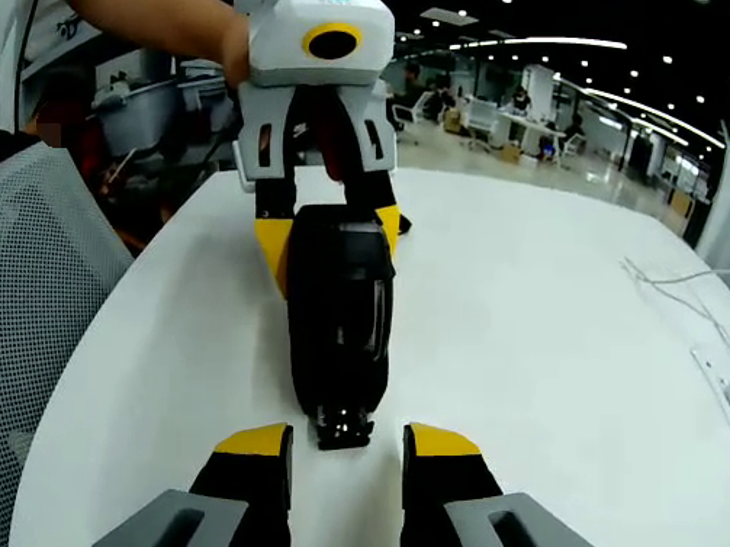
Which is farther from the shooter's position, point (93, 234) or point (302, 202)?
point (302, 202)

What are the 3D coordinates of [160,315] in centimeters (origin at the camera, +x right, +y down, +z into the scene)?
(-15.7, 3.3, 19.8)

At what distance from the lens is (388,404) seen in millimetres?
163

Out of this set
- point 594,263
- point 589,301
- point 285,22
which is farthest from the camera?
point 594,263

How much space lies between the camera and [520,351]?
0.20 meters

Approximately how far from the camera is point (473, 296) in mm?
246

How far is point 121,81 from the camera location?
76.5 cm

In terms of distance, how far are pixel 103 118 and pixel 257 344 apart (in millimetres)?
1338

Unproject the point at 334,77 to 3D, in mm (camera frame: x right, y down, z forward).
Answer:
(-16, -110, 146)

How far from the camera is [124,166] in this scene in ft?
2.83

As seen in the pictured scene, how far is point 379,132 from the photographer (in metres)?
0.17

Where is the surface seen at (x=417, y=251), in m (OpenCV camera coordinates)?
(0.051, -0.021, 0.296)

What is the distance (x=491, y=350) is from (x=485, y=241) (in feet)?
0.53

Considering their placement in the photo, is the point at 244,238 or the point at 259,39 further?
the point at 244,238

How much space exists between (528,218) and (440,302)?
0.26 metres

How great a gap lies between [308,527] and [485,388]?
13.0 cm

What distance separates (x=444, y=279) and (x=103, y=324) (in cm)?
29.3

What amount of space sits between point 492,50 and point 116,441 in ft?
19.80

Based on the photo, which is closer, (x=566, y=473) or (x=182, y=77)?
(x=566, y=473)

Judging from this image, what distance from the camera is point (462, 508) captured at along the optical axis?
0.170 feet

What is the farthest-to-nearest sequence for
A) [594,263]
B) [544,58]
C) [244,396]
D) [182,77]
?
1. [544,58]
2. [182,77]
3. [594,263]
4. [244,396]

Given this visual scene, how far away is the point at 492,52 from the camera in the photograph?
13.128 ft

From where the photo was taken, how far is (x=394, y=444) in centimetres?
14.3
